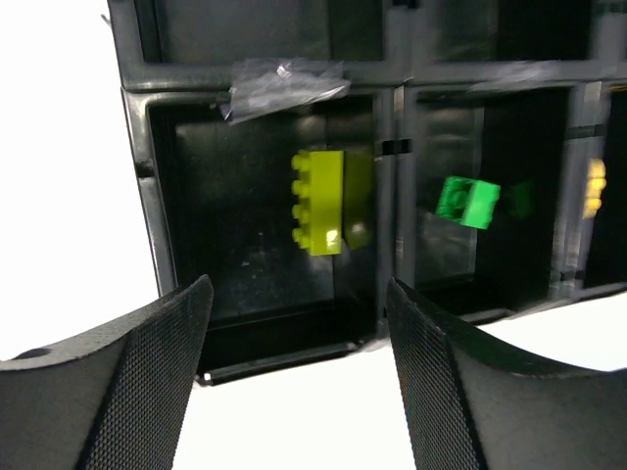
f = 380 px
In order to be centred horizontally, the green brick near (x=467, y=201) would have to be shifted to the left.
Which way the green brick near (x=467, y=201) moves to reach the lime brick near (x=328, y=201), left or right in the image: left.
